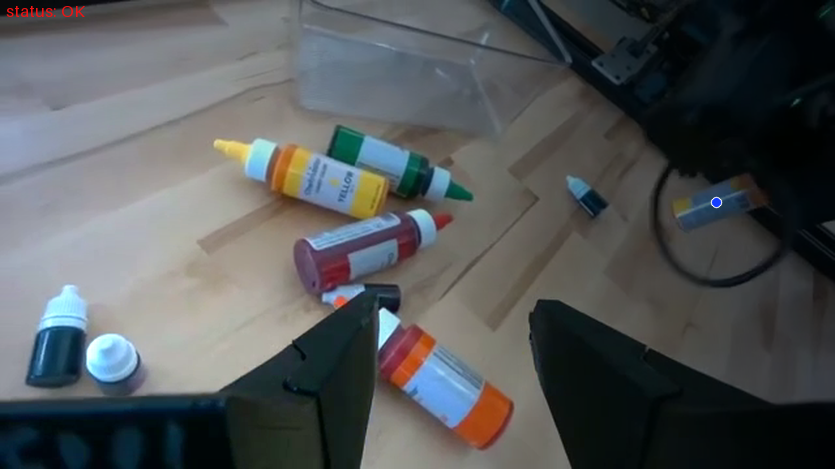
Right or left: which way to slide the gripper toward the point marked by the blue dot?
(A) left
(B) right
B
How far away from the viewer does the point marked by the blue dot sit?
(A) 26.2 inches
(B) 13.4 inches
B
